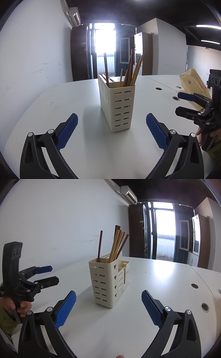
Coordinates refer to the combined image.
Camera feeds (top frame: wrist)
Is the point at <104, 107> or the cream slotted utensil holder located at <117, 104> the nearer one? cream slotted utensil holder located at <117, 104>
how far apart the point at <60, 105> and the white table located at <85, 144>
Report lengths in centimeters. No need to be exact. 33
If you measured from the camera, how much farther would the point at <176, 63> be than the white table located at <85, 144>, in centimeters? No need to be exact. 195
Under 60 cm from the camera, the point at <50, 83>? No
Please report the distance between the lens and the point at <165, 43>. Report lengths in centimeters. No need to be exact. 187
